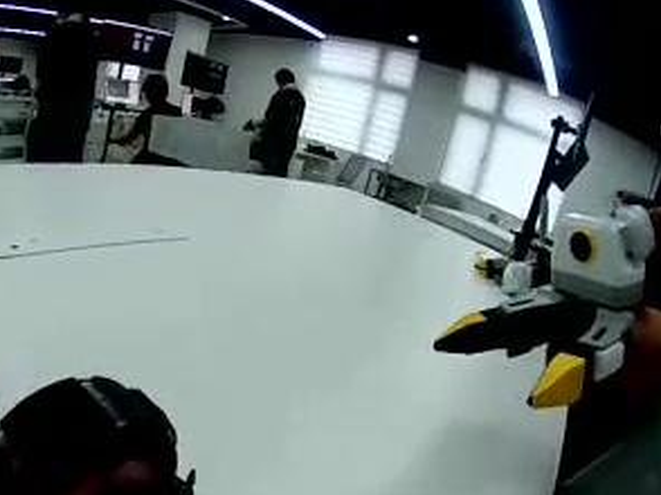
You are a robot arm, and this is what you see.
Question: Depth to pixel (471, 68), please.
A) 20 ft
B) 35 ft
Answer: A

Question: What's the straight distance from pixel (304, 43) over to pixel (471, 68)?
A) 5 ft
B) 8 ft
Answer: B

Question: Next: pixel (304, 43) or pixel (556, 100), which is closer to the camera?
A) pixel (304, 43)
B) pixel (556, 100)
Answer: B

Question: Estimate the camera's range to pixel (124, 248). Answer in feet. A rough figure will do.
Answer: 2 ft.

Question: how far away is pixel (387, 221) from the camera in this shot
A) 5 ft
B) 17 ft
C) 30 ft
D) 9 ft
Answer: A

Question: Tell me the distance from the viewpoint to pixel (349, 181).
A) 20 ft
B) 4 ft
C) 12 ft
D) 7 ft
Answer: A

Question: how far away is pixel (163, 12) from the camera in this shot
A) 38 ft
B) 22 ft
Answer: B

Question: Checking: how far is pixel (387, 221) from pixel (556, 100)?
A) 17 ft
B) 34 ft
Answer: A

